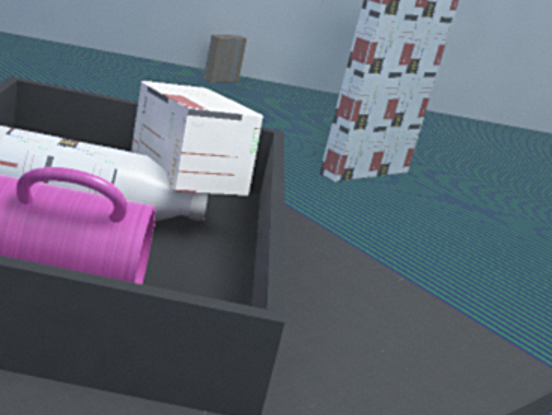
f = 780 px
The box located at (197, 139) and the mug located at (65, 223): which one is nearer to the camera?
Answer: the mug
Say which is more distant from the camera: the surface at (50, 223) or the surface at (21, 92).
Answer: the surface at (21, 92)
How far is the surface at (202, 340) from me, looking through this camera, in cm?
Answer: 47.8 cm
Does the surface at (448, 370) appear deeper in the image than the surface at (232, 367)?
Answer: yes
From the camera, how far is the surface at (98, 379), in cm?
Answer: 49.0 cm
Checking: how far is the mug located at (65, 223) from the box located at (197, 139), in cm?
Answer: 17.5 cm
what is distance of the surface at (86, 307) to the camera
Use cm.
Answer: 47.0 cm
